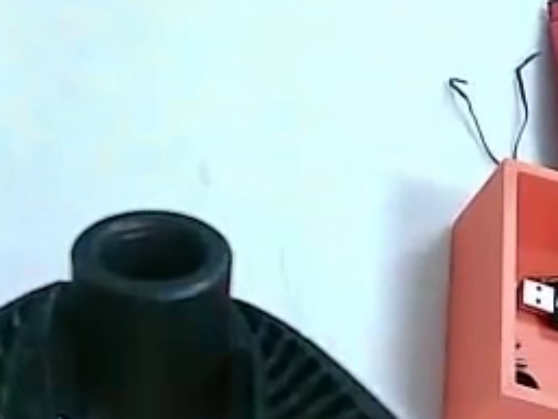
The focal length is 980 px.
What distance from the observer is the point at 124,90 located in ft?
1.382

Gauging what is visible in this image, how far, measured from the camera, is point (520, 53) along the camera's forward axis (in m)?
0.492

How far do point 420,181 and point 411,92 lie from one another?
5.0 cm

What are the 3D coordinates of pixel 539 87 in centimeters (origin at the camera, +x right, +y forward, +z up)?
(12.4, 48.3, 5.9)

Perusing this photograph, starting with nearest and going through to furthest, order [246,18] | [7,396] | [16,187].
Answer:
[7,396]
[16,187]
[246,18]

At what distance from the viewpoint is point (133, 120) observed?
1.358ft

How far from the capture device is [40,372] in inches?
4.70

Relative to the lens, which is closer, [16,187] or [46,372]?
[46,372]

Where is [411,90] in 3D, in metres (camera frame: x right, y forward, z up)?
(0.061, 0.463, 0.056)

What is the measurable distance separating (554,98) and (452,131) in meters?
0.060

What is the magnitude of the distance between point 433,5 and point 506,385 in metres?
0.224

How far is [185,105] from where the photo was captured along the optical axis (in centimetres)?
42.5

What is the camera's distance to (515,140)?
46.1 centimetres

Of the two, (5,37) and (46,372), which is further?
(5,37)

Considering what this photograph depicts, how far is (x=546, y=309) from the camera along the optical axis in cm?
40.4

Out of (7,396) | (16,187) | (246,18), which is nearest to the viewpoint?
(7,396)

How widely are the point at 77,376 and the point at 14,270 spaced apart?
0.247 metres

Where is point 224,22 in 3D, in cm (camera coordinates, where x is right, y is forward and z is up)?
(-2.5, 45.6, 8.8)

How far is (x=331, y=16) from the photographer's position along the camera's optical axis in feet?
1.559

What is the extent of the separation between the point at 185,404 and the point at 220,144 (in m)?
0.297

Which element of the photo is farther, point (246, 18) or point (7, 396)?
point (246, 18)

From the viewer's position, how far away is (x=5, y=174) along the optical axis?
38.4 cm

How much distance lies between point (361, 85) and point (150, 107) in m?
0.101
